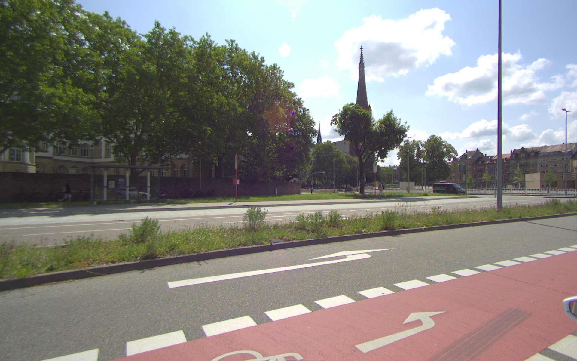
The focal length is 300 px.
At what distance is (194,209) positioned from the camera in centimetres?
1753

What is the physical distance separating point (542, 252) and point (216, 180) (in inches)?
1372

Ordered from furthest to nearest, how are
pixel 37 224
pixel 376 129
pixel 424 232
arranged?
pixel 376 129 > pixel 37 224 > pixel 424 232

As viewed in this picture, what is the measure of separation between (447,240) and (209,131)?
24813 millimetres

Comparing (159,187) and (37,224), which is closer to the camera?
(37,224)

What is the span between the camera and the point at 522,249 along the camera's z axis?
265 inches

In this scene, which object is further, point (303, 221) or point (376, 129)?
point (376, 129)

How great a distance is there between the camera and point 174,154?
45.9 meters

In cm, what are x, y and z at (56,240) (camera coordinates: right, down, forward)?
(-572, 136, 722)

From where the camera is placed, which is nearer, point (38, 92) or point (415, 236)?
point (415, 236)

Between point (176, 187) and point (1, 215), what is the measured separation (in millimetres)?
18721

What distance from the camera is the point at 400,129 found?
34886mm

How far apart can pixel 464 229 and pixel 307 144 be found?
40.9 metres

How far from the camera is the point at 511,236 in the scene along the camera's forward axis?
8302 mm

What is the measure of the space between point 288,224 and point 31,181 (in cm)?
2451

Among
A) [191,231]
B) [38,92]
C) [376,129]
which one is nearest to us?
[191,231]

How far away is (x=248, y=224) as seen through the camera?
26.8 feet

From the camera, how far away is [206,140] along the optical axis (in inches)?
1149

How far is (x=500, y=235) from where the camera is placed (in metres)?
8.44

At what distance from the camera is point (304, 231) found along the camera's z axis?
7.57 meters

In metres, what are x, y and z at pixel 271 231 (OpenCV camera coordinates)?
(-0.51, 1.23, 7.76)

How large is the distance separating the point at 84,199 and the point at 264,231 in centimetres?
1944

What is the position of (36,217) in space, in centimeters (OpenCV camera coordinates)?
(-1187, 155, 1381)
